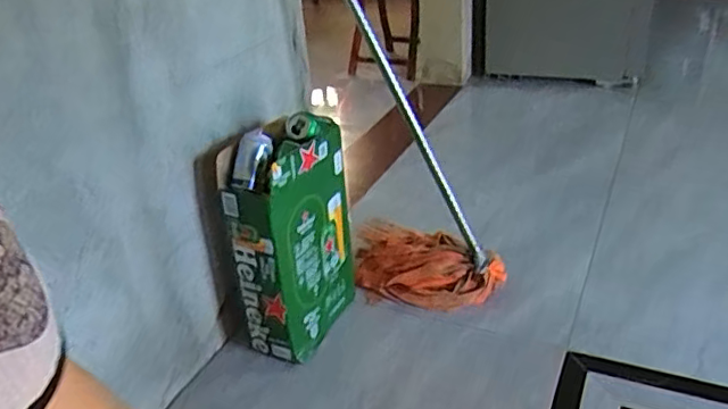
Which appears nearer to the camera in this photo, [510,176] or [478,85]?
[510,176]

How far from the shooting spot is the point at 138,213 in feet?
3.769

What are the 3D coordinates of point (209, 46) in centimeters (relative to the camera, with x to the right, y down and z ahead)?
(-29.2, -30.0, 122.3)

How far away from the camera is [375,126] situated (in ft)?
9.609

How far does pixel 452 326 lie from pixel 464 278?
0.119m

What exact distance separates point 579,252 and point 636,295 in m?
0.232

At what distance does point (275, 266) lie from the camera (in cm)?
126.9

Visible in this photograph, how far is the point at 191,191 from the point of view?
1269 millimetres

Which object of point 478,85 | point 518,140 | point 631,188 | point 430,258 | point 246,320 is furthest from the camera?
point 478,85

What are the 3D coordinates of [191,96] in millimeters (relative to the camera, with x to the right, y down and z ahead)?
(-323, -203, 1209)

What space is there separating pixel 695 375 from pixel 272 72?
108.0cm

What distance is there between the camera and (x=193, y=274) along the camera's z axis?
1.320 metres

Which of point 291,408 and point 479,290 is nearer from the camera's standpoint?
point 291,408

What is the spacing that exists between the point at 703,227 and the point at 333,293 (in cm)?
105.3

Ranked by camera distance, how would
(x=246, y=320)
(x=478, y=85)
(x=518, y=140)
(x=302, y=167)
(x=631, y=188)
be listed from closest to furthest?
(x=302, y=167), (x=246, y=320), (x=631, y=188), (x=518, y=140), (x=478, y=85)

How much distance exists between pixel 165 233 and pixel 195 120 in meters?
0.222

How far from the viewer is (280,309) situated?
131.6cm

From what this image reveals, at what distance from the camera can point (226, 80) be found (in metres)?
1.285

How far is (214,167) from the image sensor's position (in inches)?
48.66

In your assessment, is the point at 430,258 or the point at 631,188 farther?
the point at 631,188

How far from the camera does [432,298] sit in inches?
59.77

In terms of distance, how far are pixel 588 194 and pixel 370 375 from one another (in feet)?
3.179

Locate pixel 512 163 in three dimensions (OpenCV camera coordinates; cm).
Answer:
(49.0, -13.7, 213.5)
